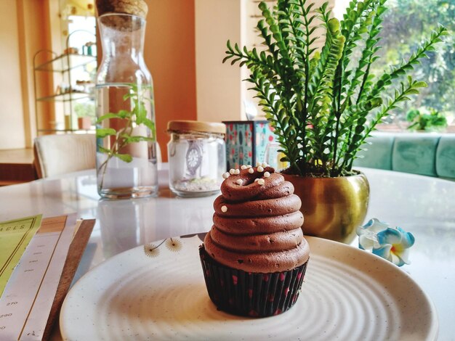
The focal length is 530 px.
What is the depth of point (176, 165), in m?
0.68
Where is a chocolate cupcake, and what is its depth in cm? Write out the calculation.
Location: (254, 244)
Edge pixels: (251, 315), (259, 166)
Size in the image = √((259 - 251)² + (315 - 166)²) = 149 px
Real size ≈ 11.1 cm
Distance = focal length · real size / size in the image = 530 · 11.1 / 149 = 39.5 cm
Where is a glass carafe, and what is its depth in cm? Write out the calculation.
Location: (125, 111)
Edge pixels: (121, 14), (128, 196)
Size in the image = √((128 - 121)² + (196 - 14)²) = 182 px
Real size ≈ 22.9 cm
Distance = focal length · real size / size in the image = 530 · 22.9 / 182 = 66.7 cm
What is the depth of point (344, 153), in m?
0.47
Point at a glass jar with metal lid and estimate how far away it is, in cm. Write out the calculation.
Location: (196, 157)
Edge pixels: (195, 196), (197, 121)
Size in the image = √((197 - 195)² + (196 - 121)²) = 75 px
Real size ≈ 9.9 cm
Distance = focal length · real size / size in the image = 530 · 9.9 / 75 = 70.0 cm
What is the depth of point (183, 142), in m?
0.69
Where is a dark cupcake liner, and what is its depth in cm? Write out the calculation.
Location: (250, 288)
Edge pixels: (205, 279), (298, 295)
Size in the image = √((298 - 205)² + (295 - 279)²) = 94 px
Real size ≈ 6.8 cm
Distance = focal length · real size / size in the image = 530 · 6.8 / 94 = 38.3 cm
